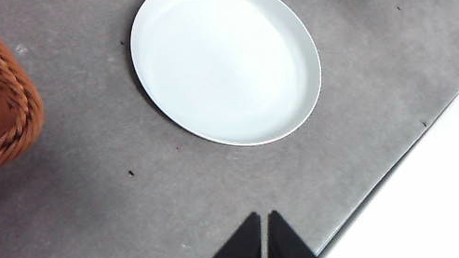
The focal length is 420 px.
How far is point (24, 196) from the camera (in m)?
0.308
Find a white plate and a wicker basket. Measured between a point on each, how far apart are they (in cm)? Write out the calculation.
White plate: at (225, 59), depth ≈ 41.6 cm
Wicker basket: at (0, 101), depth ≈ 28.4 cm
Difference across the image ≈ 14.6 cm
Depth difference = 41.6 − 28.4 = 13.2 cm
Distance = √(difference across the image² + depth difference²) = √(14.6² + 13.2²) = 19.7 cm
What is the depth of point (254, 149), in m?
0.392
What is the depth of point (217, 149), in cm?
37.9
